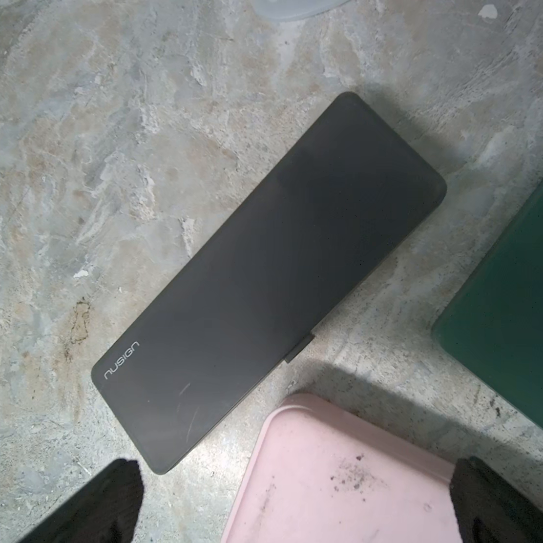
By how much, and which way, is the pink case at x=342, y=513 off to the side of the gripper (inches)? Just the number. Count right as positive. 1.0
If the hand keeps moving straight where it points, how far until the fingertips are level with the pink case at x=342, y=513 (inches)? Just the number. 1.0
